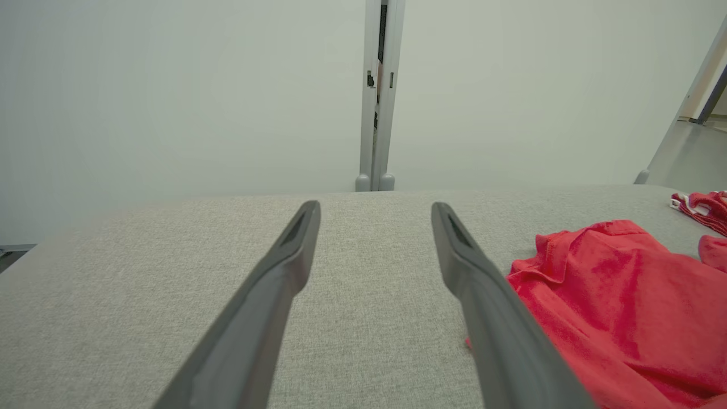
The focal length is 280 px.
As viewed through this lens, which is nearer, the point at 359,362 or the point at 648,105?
the point at 359,362

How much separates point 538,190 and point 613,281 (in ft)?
0.862

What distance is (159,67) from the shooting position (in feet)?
1.782

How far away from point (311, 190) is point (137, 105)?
418 mm

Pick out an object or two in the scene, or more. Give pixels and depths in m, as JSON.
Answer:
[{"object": "red garment", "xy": [619, 307], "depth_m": 0.213}]

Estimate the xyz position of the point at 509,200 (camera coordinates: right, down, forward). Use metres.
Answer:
(0.216, 0.006, 0.413)

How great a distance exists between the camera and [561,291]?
9.17 inches

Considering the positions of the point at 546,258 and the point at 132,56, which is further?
the point at 132,56

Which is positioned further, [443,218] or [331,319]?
[331,319]

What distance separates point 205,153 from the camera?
64.4cm

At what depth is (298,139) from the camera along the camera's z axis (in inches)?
26.29

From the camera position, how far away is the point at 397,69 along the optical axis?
0.630m

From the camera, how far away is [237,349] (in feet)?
0.187

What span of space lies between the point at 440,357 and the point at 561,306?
0.109 metres

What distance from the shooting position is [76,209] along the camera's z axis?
2.123ft

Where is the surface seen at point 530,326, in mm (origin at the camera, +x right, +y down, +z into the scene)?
(36, 29, 60)

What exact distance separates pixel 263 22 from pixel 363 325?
588 mm

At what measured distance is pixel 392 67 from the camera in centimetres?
62.8
